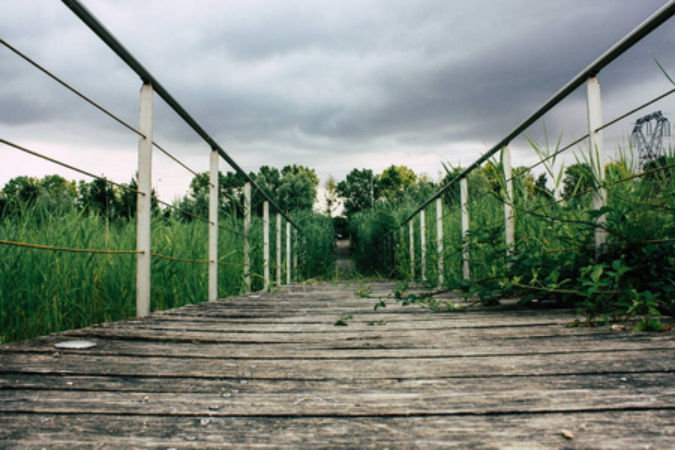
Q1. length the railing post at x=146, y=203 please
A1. Around 1.03 metres long.

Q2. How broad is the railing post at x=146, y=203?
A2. 0.07 metres wide.

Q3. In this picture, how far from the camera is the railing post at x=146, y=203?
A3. The railing post at x=146, y=203 sits about 2.25 metres away.

